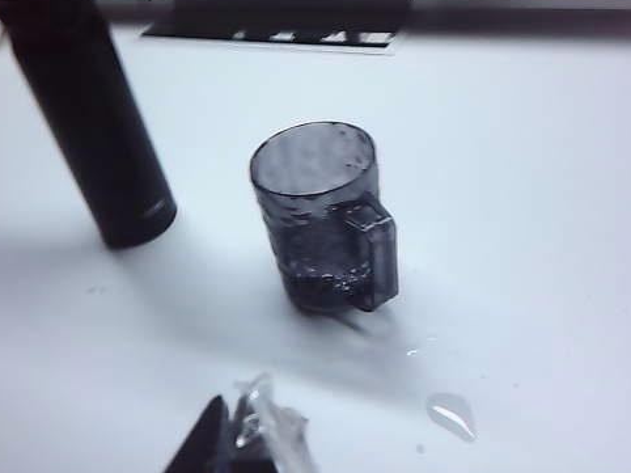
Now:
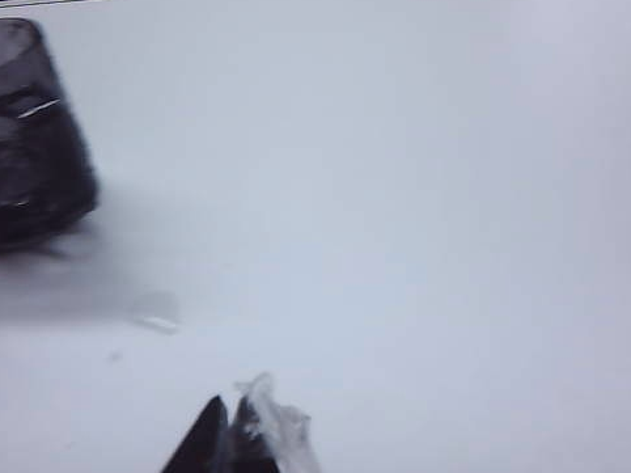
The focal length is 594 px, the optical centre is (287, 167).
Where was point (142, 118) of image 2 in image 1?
[421, 199]
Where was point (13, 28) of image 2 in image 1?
[348, 129]
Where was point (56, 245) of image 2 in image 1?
[355, 319]
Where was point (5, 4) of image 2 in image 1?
[285, 47]
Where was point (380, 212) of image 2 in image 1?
out of view
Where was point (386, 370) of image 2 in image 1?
out of view
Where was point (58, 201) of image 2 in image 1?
[365, 284]
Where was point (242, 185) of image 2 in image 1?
[528, 298]
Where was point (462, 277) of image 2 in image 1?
out of view
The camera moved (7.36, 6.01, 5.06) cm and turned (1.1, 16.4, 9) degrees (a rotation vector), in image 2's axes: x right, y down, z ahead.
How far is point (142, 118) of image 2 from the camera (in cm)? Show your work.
In image 1: (421, 199)
Lens distortion: small
Corrected for the turn = (421, 199) rotated by (-1.1, -16.4, -9) degrees = (254, 202)
Parallax in x = 254 − 142 = 112 px
Pixels from centre = 254 − 287 = -33 px
Depth = (focal length × move right − pixels from centre × move ahead) / parallax = (594 × 7.36 − (-33) × 5.06) / 112 = (4371.84 − (-166.98)) / 112 = 4538.82 / 112 = 40.5 cm
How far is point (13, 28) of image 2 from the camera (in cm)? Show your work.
In image 1: (348, 129)
Lens distortion: small
Corrected for the turn = (348, 129) rotated by (-1.1, -16.4, -9) degrees = (171, 144)
Parallax in x = 171 − 13 = 158 px
Pixels from centre = 171 − 287 = -116 px
Depth = (focal length × move right − pixels from centre × move ahead) / parallax = (594 × 7.36 − (-116) × 5.06) / 158 = (4371.84 − (-586.96)) / 158 = 4958.8 / 158 = 31.4 cm
